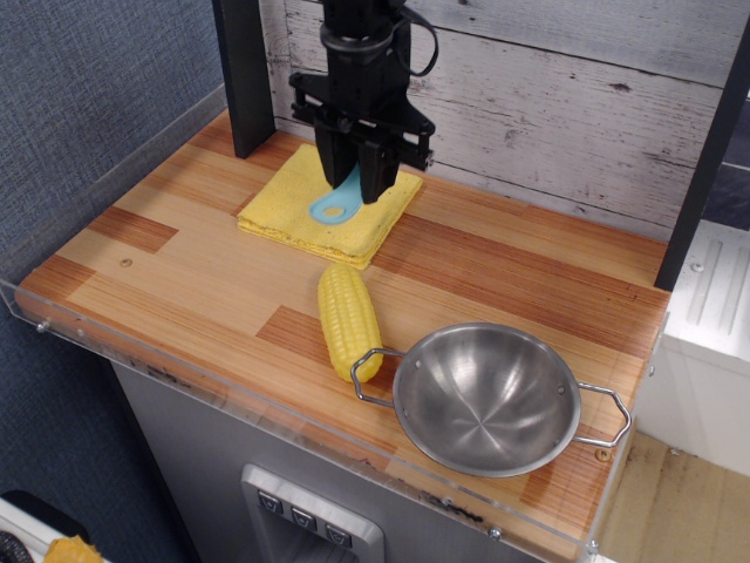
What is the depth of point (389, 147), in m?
0.424
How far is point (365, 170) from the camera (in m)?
0.435
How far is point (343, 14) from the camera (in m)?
0.374
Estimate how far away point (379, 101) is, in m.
0.415
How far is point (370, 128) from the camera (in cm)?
43.4
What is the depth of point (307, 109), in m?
0.448
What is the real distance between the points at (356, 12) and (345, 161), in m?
0.113
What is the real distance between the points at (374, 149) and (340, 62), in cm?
5.3
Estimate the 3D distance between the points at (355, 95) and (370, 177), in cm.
5.3
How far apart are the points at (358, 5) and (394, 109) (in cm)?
6.8
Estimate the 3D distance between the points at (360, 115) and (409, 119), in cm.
2.9
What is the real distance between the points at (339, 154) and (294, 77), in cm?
5.4
